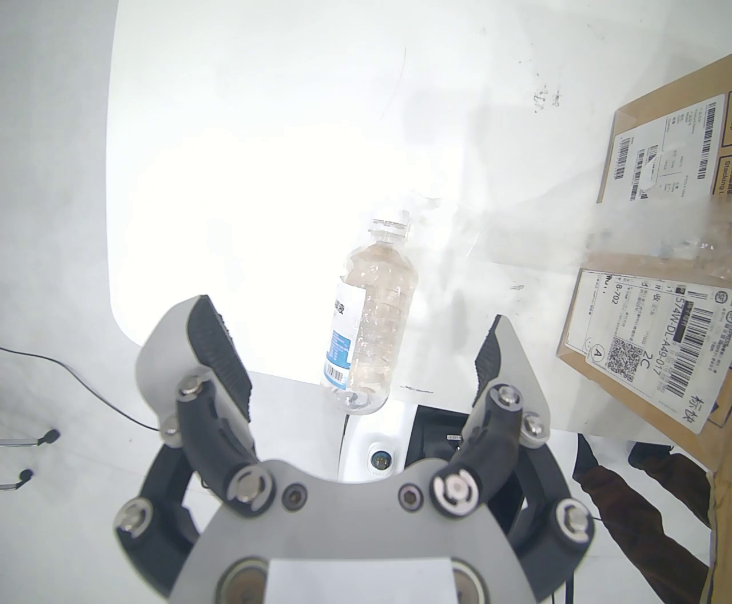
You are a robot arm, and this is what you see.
Camera-to-surface at (x=377, y=116) range?
[1] 5.7 centimetres
[2] 23.7 centimetres
[3] 11.6 centimetres
Answer: [2]
Straight-line distance, the labelled cardboard box at (x=646, y=344) to the white table at (x=257, y=142)?
[1] 20.5 centimetres
[2] 36.2 centimetres
[3] 11.7 centimetres
[4] 63.6 centimetres
Answer: [2]
How far into the scene is the labelled cardboard box at (x=646, y=344), counting from the camera?
[1] 8.8 centimetres
[2] 18.8 centimetres
Answer: [2]
Estimate the extra distance from the camera to the surface at (x=103, y=194) compared with the surface at (x=243, y=212).
[1] 102.9 centimetres
[2] 37.1 centimetres
[3] 171.5 centimetres
[4] 61.8 centimetres
Answer: [4]
how far between the surface at (x=308, y=119) and the surface at (x=107, y=512)
[1] 192.1 centimetres
[2] 137.2 centimetres
[3] 69.9 centimetres
[4] 97.9 centimetres
Answer: [1]
Identify whichever of the surface at (x=107, y=512) and the white table at (x=257, y=142) lies farther from the camera.
[1] the white table at (x=257, y=142)
[2] the surface at (x=107, y=512)
Answer: [2]
How far back from the lens is the surface at (x=144, y=338)?
[1] 106.0 centimetres
[2] 194.7 centimetres
[3] 57.7 centimetres
[4] 31.4 centimetres
Answer: [4]
